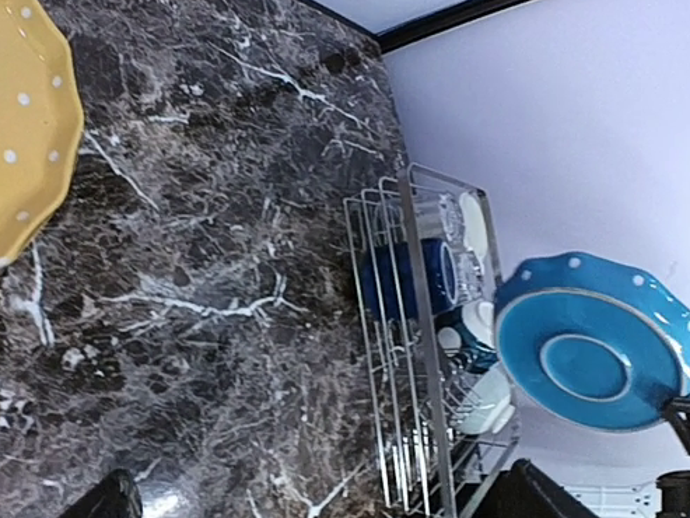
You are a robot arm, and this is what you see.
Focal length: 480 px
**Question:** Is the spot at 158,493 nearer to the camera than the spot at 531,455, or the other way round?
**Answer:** The spot at 158,493 is closer to the camera.

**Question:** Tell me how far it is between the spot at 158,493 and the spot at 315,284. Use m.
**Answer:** It comes to 0.266 meters.

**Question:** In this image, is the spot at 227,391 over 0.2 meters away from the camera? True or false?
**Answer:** true

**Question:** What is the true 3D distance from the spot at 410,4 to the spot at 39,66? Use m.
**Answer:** They're about 0.658 meters apart.

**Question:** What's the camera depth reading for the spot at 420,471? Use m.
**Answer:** It's about 0.625 meters away.

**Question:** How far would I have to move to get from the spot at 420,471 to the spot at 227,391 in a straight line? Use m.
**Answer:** It comes to 0.373 meters.

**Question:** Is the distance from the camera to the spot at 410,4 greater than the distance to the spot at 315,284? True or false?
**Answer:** true

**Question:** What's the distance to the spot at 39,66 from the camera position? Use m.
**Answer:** Close to 0.230 meters.

